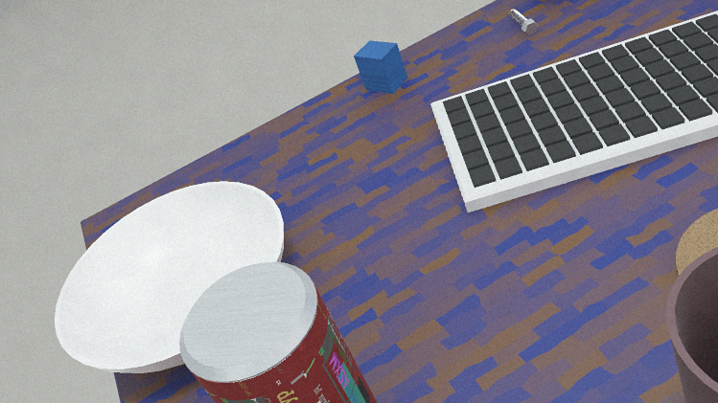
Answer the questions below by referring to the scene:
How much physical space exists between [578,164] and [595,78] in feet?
0.314

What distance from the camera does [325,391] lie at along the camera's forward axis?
1.052ft

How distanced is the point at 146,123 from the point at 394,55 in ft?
6.552

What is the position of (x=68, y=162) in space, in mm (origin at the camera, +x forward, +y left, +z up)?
(2432, 988, 134)

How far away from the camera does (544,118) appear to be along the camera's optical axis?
0.520 meters

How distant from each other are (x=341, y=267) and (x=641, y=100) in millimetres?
245

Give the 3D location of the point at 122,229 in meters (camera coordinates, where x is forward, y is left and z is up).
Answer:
(0.541, 0.179, -0.021)

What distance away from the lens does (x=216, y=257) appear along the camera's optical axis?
0.539 meters

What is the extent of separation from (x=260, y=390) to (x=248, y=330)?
0.026m

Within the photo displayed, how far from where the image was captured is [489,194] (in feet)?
1.591

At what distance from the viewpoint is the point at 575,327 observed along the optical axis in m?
0.401

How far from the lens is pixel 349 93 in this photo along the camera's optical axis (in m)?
0.661

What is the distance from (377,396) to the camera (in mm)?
409

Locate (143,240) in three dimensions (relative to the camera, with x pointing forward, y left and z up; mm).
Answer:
(547, 165, -30)

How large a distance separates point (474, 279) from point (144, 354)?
0.227 metres

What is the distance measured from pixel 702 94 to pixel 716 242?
13.0 centimetres

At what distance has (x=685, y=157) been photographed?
1.543 feet

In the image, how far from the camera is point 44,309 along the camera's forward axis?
6.168ft
